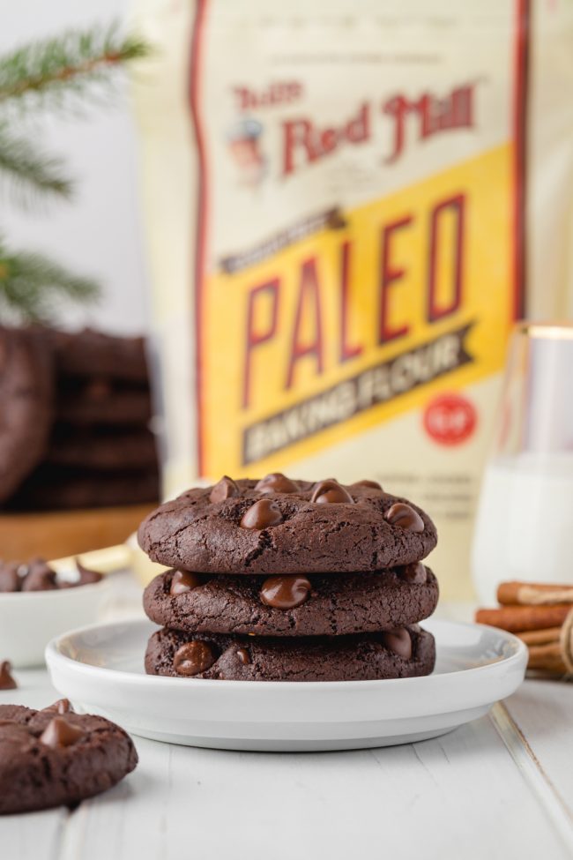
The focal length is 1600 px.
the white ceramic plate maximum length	13 centimeters
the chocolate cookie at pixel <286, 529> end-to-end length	9 centimeters
